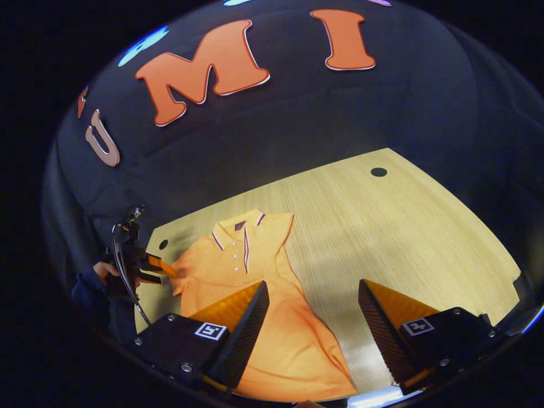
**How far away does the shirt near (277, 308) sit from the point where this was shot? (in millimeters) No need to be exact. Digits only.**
274

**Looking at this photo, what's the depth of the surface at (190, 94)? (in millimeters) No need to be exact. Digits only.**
359

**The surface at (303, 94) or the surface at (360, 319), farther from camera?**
surface at (303, 94)

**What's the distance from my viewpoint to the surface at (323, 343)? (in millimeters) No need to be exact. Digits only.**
193

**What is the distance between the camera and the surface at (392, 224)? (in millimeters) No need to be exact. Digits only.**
323

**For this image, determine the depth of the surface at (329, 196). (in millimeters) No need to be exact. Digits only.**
473

